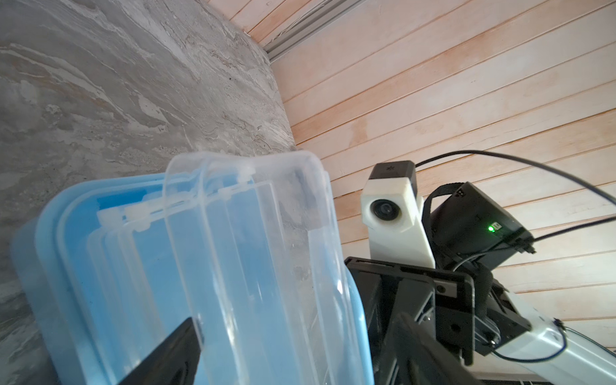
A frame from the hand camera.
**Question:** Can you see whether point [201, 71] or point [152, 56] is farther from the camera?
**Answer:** point [201, 71]

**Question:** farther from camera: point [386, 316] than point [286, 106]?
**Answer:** No

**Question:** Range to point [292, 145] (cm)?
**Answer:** 61.1

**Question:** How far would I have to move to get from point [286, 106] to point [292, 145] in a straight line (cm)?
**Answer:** 16.6

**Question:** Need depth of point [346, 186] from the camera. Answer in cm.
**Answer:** 68.8

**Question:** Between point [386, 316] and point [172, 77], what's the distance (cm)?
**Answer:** 35.2

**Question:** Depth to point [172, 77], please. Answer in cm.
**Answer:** 29.3

